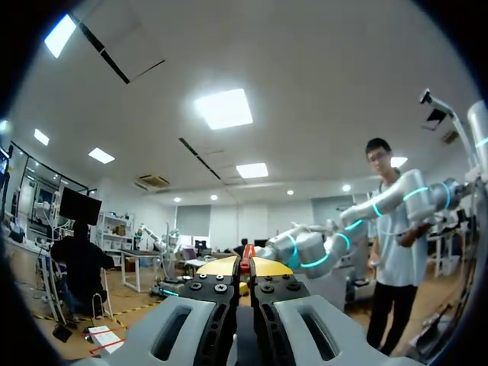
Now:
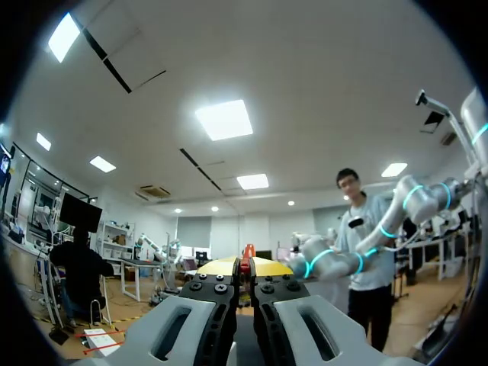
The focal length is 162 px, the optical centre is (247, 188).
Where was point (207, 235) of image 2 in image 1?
[206, 223]
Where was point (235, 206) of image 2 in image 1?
[235, 195]
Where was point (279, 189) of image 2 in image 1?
[278, 178]
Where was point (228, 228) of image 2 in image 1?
[227, 216]
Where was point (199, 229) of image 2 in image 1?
[198, 218]
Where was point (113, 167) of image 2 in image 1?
[112, 158]
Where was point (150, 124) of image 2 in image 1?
[149, 114]
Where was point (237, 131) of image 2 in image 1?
[237, 120]
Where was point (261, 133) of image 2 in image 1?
[260, 123]
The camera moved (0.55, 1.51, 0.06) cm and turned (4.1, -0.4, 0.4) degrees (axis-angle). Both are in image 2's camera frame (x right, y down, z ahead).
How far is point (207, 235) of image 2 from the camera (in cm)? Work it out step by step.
In image 1: (206, 223)
Lens distortion: small
Corrected for the turn = (206, 223) rotated by (-4.1, 0.4, -0.4) degrees = (207, 236)
Disparity in y = 236 - 235 = 1 px, too small to triangulate
Depth by eye ≈ 537.4 cm
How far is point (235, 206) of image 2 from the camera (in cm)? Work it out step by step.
In image 1: (235, 195)
Lens distortion: small
Corrected for the turn = (235, 195) rotated by (-4.1, 0.4, -0.4) degrees = (236, 207)
Disparity in x = 236 - 235 = 1 px, too small to triangulate
Depth by eye ≈ 472.1 cm
